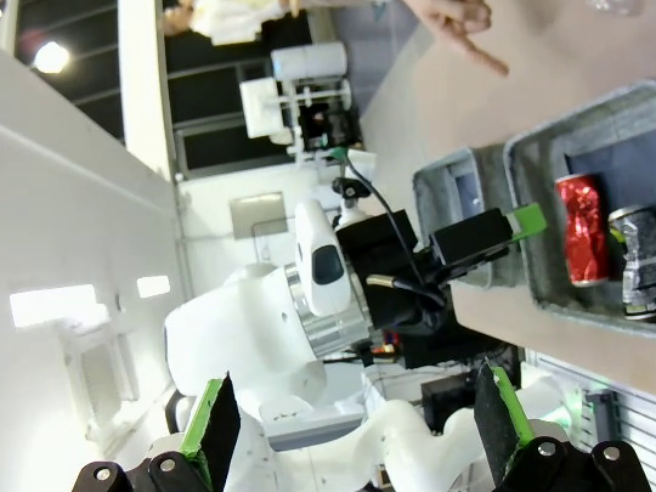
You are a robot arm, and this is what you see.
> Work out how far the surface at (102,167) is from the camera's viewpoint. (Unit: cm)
Approximately 348.1cm
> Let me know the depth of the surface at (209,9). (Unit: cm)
Approximately 303.8cm
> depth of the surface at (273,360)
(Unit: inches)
Approximately 14.2in
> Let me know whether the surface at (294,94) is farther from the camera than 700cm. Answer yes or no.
No
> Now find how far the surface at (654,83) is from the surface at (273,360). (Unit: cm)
Approximately 39.3cm
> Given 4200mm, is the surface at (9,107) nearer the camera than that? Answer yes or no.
Yes
